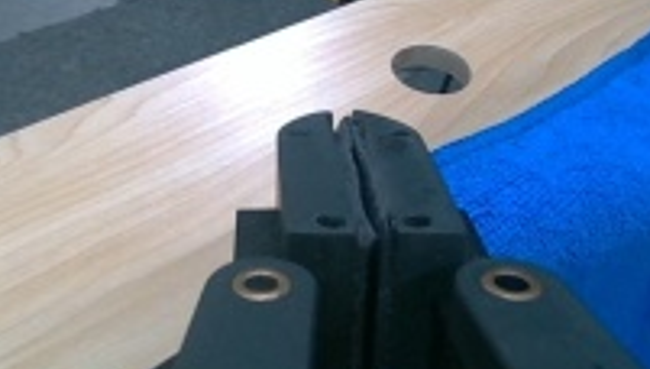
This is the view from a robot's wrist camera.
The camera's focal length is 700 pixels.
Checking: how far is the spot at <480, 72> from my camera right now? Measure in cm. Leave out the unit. 44.2
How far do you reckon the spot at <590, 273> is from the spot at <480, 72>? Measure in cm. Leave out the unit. 27.6
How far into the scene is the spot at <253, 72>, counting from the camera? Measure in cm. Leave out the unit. 42.4
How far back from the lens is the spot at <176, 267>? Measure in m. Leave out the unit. 0.322
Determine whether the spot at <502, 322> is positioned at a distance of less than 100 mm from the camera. yes
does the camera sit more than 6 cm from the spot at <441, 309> yes
